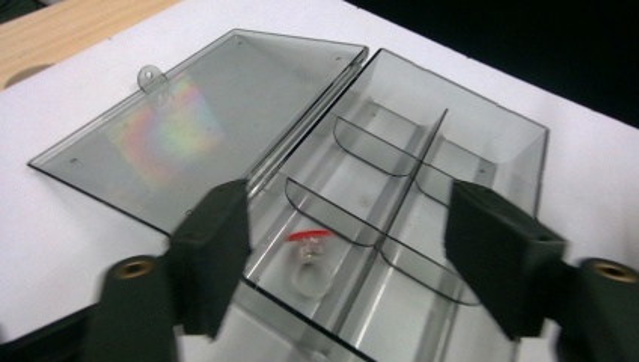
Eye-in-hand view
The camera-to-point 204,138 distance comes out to 20.9 cm.
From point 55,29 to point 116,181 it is 19.4 cm.
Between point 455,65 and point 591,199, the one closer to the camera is point 591,199.
